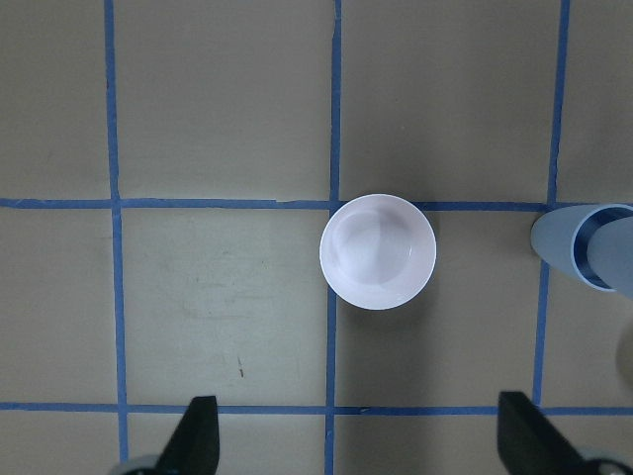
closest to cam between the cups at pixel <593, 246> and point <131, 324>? The cups at pixel <593, 246> sits closer.
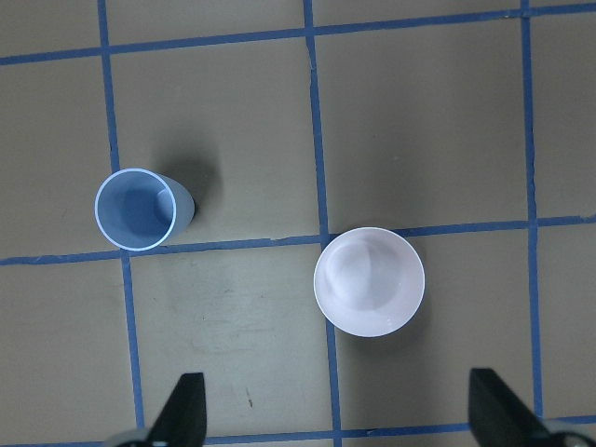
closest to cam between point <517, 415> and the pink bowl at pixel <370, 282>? Point <517, 415> sits closer.
